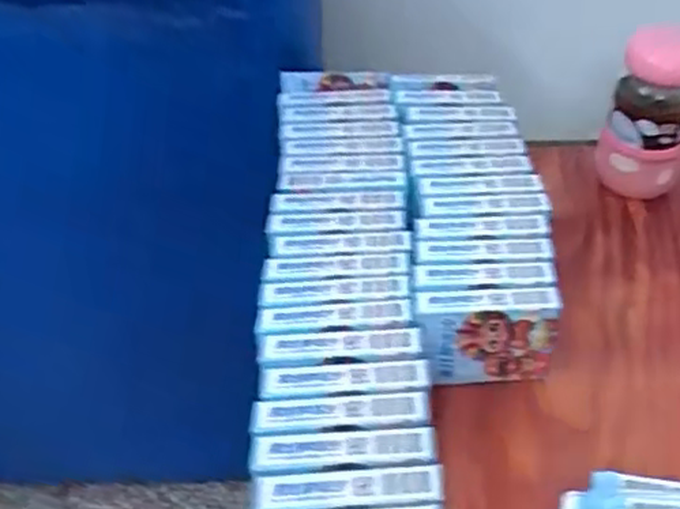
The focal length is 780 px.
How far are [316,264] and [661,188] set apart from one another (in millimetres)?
324

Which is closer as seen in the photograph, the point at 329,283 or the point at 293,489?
the point at 293,489

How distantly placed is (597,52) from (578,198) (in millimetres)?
206

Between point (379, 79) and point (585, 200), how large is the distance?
21.4 centimetres

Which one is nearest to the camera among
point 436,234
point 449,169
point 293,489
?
point 293,489

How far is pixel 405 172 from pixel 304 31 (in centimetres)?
23.3

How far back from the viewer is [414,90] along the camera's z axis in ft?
2.308

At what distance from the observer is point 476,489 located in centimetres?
45.3

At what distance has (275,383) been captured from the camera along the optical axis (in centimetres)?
44.5

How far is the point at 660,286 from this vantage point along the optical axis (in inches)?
22.79

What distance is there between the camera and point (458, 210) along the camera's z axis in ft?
1.817

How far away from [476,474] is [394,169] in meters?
0.248

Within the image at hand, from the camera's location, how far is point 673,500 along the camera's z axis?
0.403 metres

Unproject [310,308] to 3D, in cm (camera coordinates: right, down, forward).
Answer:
(-1.7, 3.4, 48.7)

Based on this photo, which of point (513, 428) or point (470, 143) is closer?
point (513, 428)

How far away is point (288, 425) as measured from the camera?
1.370ft

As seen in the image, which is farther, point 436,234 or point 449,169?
point 449,169

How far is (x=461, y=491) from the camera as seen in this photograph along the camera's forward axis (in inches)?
17.83

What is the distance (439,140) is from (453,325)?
19.7 centimetres

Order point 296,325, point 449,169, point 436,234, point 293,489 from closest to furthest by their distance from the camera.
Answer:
point 293,489 < point 296,325 < point 436,234 < point 449,169

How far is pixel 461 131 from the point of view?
634 mm

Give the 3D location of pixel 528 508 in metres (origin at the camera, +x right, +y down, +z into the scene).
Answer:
(0.110, 0.150, 0.436)

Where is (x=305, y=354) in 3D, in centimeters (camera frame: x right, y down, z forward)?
(-1.8, 5.8, 45.4)
